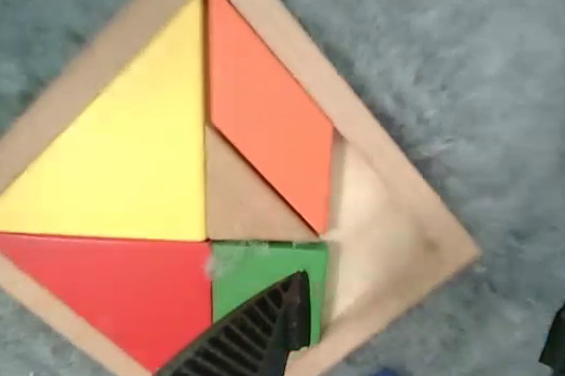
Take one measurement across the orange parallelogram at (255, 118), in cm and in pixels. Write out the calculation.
Physical span ≈ 2.9 cm
Edge pixels: (228, 142), (297, 83)
Span in pixels = √((297 − 228)² + (142 − 83)²) = 91 px
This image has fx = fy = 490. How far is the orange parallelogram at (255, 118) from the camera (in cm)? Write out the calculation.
Distance from the camera = focal length × physical span / span in pixels = 490 × 2.9 / 91 = 15.6 cm
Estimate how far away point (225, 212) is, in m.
0.161
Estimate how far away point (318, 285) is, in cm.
16.8
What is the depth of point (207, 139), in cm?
15.4
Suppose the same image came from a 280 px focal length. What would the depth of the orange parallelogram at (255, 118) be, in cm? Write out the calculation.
Distance from the camera = focal length × physical span / span in pixels = 280 × 2.9 / 91 = 8.9 cm
